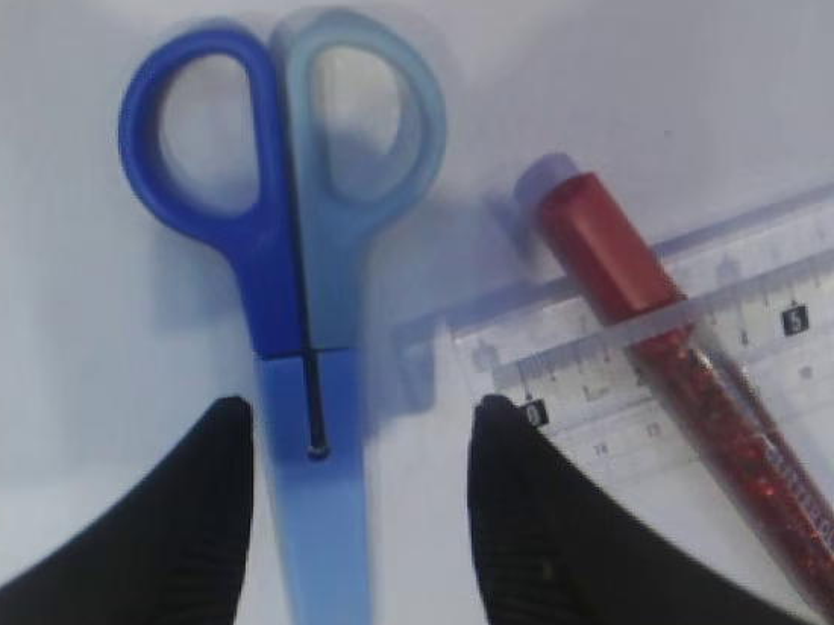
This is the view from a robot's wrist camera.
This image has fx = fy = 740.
Input: From the camera's view, would pushing the blue scissors near (296, 246) on its right side make it slide toward the ruler near (754, 272)?
Output: No
Input: From the camera's view, the space between the ruler near (754, 272) and the blue scissors near (296, 246) lies on which side of the blue scissors near (296, 246), left or right?
Output: Right
